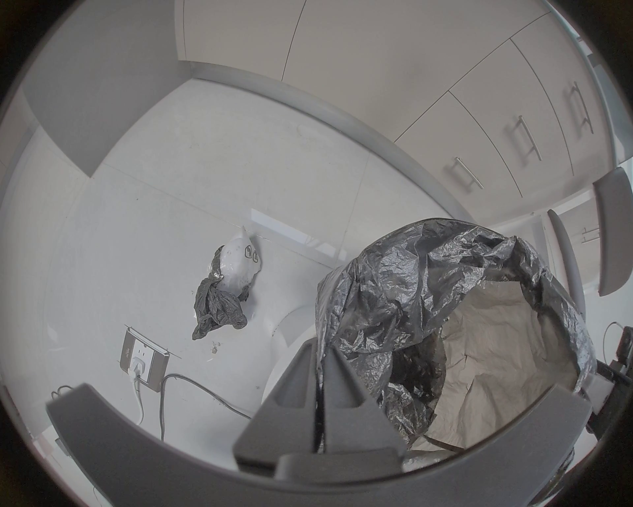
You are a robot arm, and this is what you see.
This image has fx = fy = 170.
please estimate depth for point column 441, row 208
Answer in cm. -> ~63.0 cm.
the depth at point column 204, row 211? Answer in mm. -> ~334 mm.
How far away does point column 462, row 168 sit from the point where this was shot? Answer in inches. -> ~15.3 in.
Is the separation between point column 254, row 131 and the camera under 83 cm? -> Yes.
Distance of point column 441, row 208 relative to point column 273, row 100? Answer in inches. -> ~30.9 in.
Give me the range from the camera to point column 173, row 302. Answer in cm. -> ~28.1 cm.
